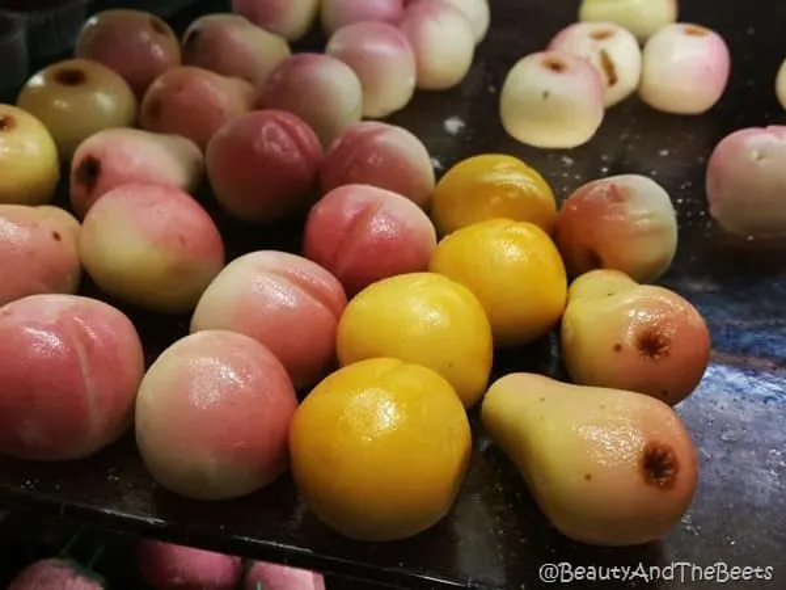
Input: Edge to edge, how wide is the pink peach at column 215, row 416? Answer in a sentence.
Output: That'd be about 0.032 m.
Input: For the marzipan pear at column 594, row 456, is its width over 0.013 m? Reply YES or NO.
Output: YES.
Input: How wide is the shiny yellow fruit at column 380, row 449 from the gripper's point of view? Tell me briefly.
Output: roughly 0.034 m
Input: Give me a length estimate for the marzipan pear at column 594, row 456. Tell me briefly.
Output: Around 0.041 m long.
